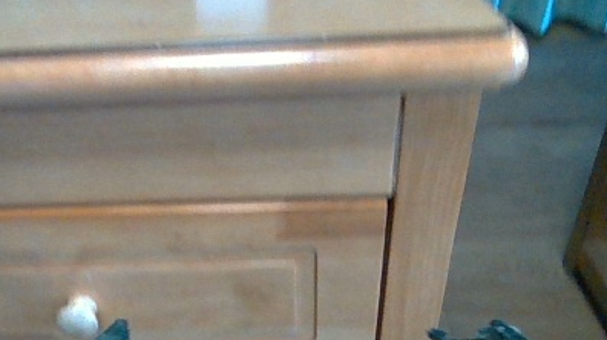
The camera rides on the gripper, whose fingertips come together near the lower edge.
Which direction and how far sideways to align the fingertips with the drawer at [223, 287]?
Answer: Left by 0.9 inches
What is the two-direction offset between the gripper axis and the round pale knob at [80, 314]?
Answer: Left by 4.3 inches; down by 6.9 inches
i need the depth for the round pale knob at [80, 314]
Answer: 14.6 inches
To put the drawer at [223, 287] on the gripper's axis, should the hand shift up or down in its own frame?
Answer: Down
